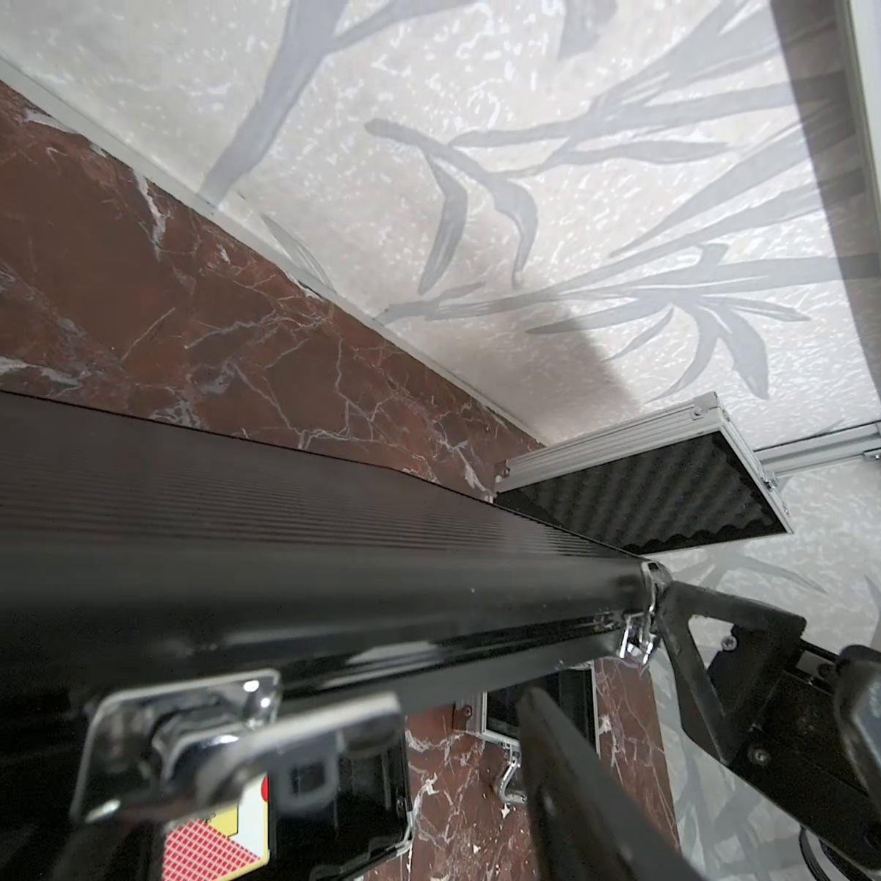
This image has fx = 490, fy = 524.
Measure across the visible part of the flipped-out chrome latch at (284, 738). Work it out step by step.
Physical size ≈ 5.0 cm
Edge pixels: (81, 757), (402, 728)
Size in pixels = √((402 - 81)² + (757 - 728)²) = 322 px
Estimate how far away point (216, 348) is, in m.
0.36
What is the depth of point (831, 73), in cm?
32.4
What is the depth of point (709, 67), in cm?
32.5
